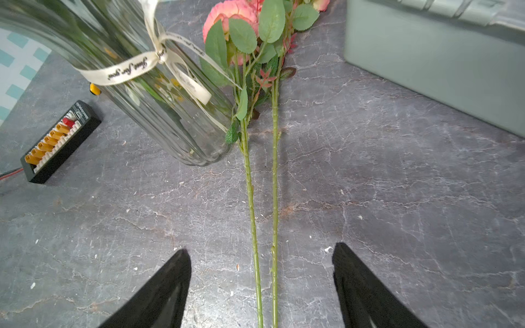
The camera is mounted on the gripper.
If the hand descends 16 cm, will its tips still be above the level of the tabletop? No.
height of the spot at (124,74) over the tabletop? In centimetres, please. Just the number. 14.7
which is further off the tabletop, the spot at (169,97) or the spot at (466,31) spot at (169,97)
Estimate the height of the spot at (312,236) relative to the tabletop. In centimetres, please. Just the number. 0.0
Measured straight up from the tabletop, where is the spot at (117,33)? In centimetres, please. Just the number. 16.5
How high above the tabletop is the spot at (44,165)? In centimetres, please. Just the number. 1.8
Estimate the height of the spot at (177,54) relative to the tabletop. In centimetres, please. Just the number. 13.5
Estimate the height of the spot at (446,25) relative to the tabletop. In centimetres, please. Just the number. 8.9
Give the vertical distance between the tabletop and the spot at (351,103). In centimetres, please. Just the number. 0.0
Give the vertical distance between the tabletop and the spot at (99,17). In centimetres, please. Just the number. 17.6
